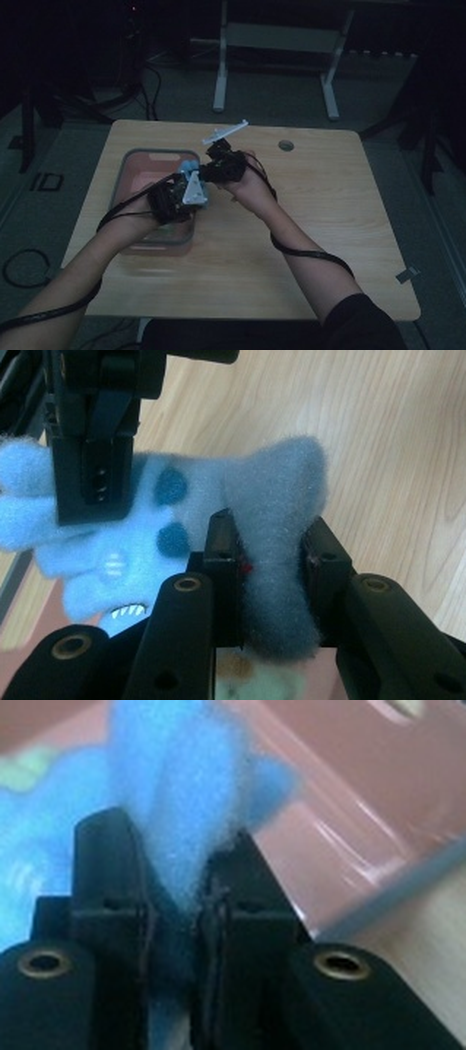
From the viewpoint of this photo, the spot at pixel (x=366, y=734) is 11 in away.
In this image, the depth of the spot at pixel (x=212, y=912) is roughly 3 in.
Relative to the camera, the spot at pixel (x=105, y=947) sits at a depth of 3 in.
